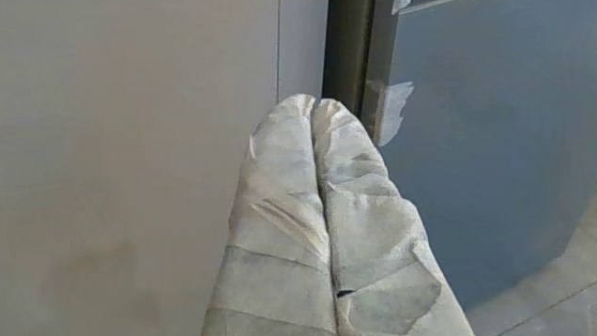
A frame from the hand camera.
Which lies at a shorter distance from the camera: the spot at [128, 107] or the spot at [500, 234]?
spot at [128, 107]
Give me the range from the camera to the spot at [129, 136]. I need it in millimetres. Roughly is fine.
662
Is the spot at [98, 63] nearer than 310mm to the camera or not? True or false?
false
Tell me the distance between the camera and the spot at [397, 136]. I need it in millimetres. Roughly is fine.
828
How do the spot at [565, 236] and the spot at [23, 161] compare, which is closer to the camera?
spot at [23, 161]
Next, the distance between the spot at [565, 236] and the spot at [129, 136]. I need it in millimetres. Roughly is fine.
1033
